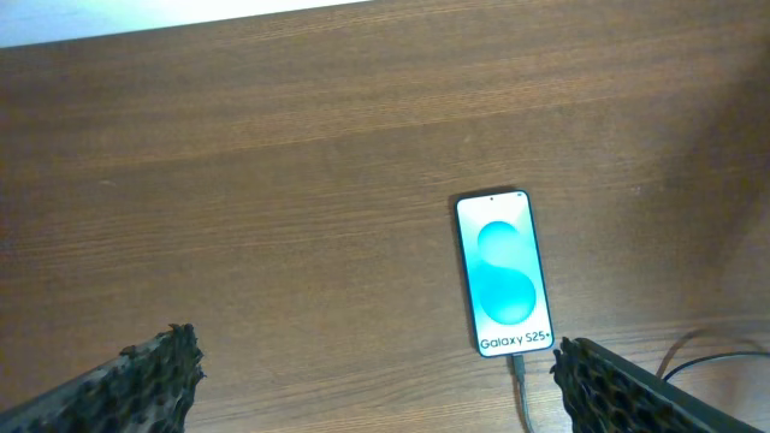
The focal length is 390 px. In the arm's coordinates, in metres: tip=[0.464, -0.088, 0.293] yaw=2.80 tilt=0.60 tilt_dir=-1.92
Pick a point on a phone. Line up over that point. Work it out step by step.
Phone: at (496, 223)
Spot straight below the gripper: (383, 293)
Offset right in the picture ≈ 0.113 m
Offset up in the picture ≈ 0.071 m
Picture right, in the arm's axes = (cos(yaw), sin(yaw)) = (cos(2.80), sin(2.80)) = (-0.942, 0.335)
Picture up, in the arm's axes = (-sin(yaw), cos(yaw)) = (-0.335, -0.942)
Move = offset right × picture right + offset up × picture up = 0.113 × (-0.942, 0.335) + 0.071 × (-0.335, -0.942) = (-0.130, -0.029) m
New position = tip + move = (0.464, -0.088) + (-0.130, -0.029) = (0.334, -0.117) m
Distance to move = √((-0.130)² + (-0.029)²) = 0.133 m
Already lined up (within 0.02 m)? 0.133 ≥ 0.02, so no
